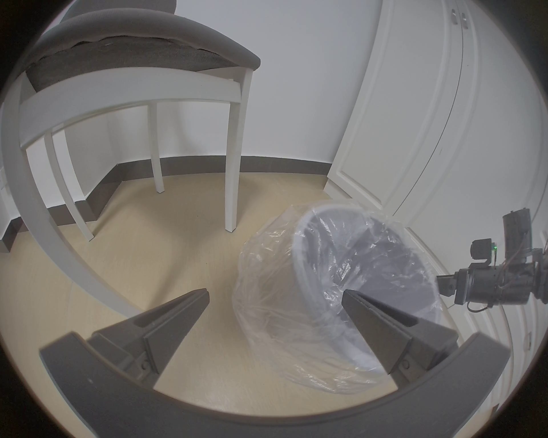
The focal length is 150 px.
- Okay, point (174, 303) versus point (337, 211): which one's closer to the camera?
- Point (174, 303), I think.
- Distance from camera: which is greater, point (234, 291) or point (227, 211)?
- Point (227, 211) is the more distant one.
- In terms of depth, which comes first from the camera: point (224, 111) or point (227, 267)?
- The nearer one is point (227, 267).
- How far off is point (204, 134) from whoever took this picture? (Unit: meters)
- Approximately 0.577 m.
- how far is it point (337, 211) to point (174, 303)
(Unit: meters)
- They're about 0.226 m apart.
